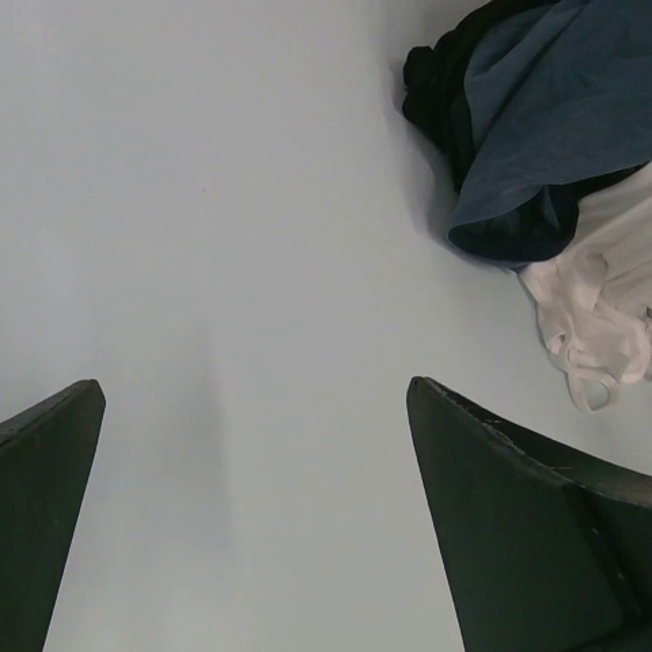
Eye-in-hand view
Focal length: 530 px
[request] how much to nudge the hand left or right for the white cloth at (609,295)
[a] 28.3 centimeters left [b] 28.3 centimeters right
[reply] b
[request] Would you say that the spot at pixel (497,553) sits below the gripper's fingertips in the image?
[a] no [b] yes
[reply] b
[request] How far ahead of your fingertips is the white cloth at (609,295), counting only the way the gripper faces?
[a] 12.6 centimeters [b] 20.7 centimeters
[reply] b
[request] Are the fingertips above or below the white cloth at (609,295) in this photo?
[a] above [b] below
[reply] b
